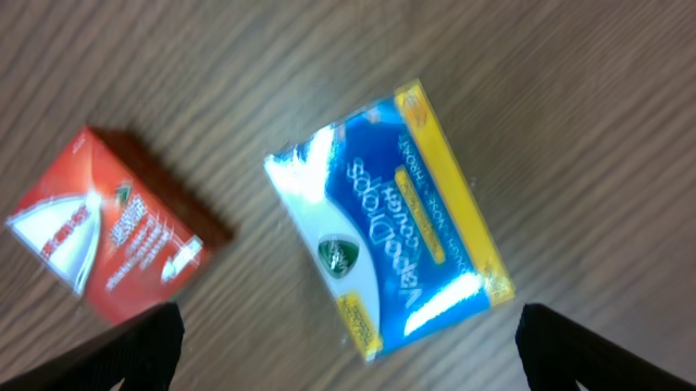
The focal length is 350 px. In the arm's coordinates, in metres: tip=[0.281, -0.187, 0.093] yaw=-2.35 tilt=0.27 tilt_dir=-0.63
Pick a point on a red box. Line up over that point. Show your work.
Red box: pixel (112, 224)
Where the gripper would land: (352, 241)
Offset right in the picture ≈ -0.118 m
Offset up in the picture ≈ 0.006 m
Picture right, in the arm's axes = (cos(yaw), sin(yaw)) = (cos(-2.35), sin(-2.35)) = (-0.703, -0.711)
Picture up, in the arm's axes = (-sin(yaw), cos(yaw)) = (0.711, -0.703)
Move = offset right × picture right + offset up × picture up = -0.118 × (-0.703, -0.711) + 0.006 × (0.711, -0.703) = (0.087, 0.080) m
Goal = tip + move = (0.281, -0.187) + (0.087, 0.080) = (0.368, -0.107) m
Distance to move = √(0.087² + 0.080²) = 0.118 m
Lined up before the move (within 0.02 m)? 0.118 ≥ 0.02, so no
